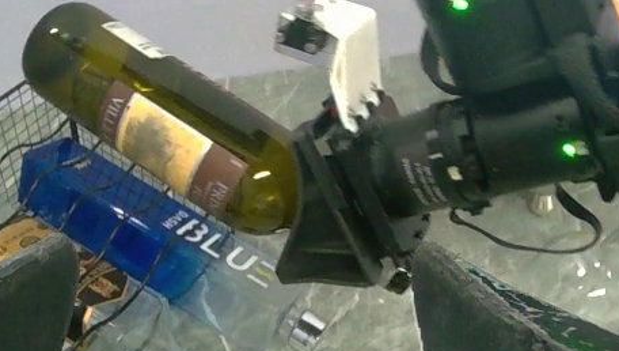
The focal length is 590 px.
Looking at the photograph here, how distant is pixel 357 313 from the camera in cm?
57.2

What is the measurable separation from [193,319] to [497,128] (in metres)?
0.351

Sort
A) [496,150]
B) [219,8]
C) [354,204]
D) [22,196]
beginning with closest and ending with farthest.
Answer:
[496,150], [354,204], [22,196], [219,8]

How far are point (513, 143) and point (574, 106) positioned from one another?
31mm

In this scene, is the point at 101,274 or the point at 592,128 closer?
the point at 592,128

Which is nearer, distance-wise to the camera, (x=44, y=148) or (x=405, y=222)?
(x=405, y=222)

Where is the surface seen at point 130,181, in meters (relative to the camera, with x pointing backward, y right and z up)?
(-0.530, -0.165, -0.006)

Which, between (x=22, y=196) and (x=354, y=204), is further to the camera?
(x=22, y=196)

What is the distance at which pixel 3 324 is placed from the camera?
3.96 inches

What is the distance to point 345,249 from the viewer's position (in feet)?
1.135

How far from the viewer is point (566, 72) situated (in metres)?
0.255

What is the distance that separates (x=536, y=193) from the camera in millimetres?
707

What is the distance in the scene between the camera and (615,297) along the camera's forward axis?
61.8 cm

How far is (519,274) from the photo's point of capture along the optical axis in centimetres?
64.7

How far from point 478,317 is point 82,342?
41.3 centimetres

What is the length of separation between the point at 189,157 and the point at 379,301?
303 mm

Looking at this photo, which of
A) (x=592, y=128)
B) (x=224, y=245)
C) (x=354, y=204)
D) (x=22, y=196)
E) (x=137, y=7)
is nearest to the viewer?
(x=592, y=128)

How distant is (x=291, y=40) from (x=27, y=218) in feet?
1.016

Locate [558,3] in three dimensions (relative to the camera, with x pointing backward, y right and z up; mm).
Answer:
(-246, 101, 70)

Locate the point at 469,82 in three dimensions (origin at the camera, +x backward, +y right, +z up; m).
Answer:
(-0.274, 0.072, 0.043)

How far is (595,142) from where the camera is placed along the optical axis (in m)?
0.259

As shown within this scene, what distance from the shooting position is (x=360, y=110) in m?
0.320

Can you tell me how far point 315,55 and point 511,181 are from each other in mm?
117
